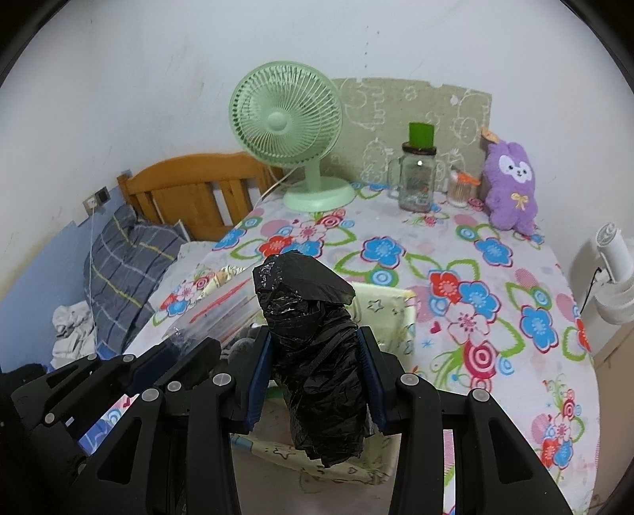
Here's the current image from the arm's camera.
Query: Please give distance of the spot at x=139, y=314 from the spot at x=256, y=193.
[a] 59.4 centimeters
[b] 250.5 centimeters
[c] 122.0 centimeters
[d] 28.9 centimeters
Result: a
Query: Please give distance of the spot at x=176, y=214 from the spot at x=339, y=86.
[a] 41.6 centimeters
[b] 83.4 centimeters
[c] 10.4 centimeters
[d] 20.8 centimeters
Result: b
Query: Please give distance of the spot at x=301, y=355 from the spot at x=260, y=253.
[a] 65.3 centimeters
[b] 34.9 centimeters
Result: b
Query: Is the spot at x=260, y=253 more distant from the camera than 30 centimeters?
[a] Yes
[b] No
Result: a
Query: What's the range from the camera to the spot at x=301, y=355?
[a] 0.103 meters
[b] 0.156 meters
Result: a
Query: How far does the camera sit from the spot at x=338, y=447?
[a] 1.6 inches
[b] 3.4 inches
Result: b
